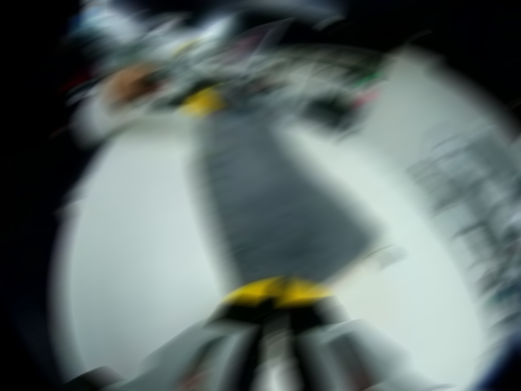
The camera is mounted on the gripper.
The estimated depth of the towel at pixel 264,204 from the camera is 7.0 inches.
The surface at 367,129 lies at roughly 86.5 inches from the camera.
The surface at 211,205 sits 6.5 inches from the camera.
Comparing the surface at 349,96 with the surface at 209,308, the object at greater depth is the surface at 349,96.
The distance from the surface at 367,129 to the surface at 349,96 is 50.3 inches.
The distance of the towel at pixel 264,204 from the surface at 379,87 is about 114.8 inches.
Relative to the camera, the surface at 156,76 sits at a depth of 6.6 inches.
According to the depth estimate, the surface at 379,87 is 70.9 inches from the camera.
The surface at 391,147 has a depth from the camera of 79.6 inches.
